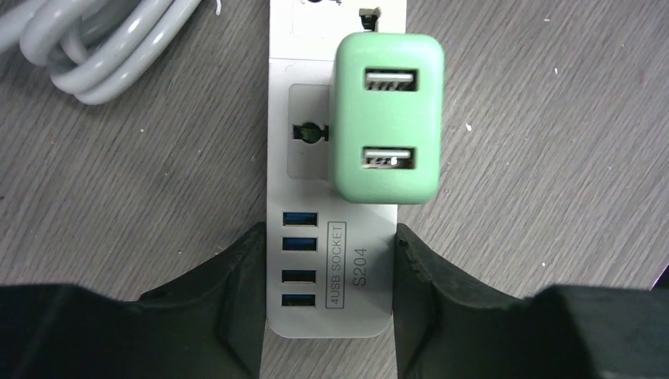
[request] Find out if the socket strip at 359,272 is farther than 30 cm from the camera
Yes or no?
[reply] no
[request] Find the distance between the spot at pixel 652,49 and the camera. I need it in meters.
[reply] 0.161 m
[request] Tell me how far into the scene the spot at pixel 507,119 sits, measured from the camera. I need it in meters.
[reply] 0.159 m
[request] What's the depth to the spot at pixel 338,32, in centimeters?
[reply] 11.8 cm
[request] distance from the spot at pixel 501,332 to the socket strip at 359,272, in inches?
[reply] 3.1 in
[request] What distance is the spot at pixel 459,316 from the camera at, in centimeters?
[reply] 6.3 cm
